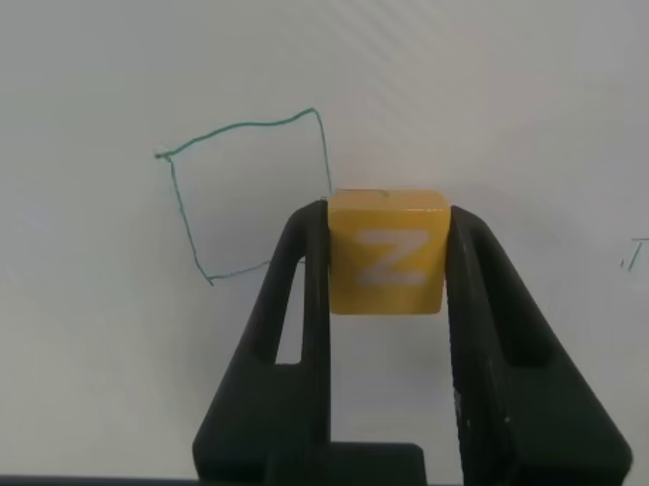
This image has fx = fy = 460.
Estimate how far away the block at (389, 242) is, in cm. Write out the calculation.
Physical size ≈ 3.3 cm
Endpoints: (389, 191), (389, 312)
Size in pixels = 312 − 191 = 121 px
Distance from the camera = focal length × physical size ÷ size in pixels = 460 × 3.3 ÷ 121 = 12.5 cm
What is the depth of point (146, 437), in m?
0.186
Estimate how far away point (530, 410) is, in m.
0.070
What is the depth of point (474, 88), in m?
0.136
